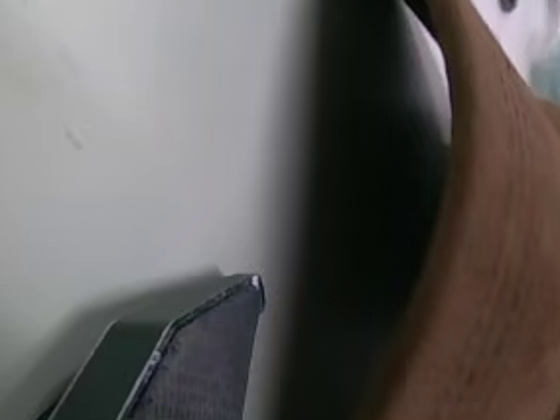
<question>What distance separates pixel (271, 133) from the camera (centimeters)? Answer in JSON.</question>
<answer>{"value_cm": 12.5}</answer>
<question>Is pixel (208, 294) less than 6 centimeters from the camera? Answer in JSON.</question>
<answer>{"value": false}</answer>
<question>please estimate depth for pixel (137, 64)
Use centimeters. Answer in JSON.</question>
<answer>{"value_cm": 9.4}</answer>
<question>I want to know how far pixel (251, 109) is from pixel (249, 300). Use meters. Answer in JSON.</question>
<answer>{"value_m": 0.039}</answer>
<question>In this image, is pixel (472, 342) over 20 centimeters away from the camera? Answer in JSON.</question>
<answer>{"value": false}</answer>
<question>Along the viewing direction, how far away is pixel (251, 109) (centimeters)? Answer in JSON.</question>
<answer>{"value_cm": 11.9}</answer>
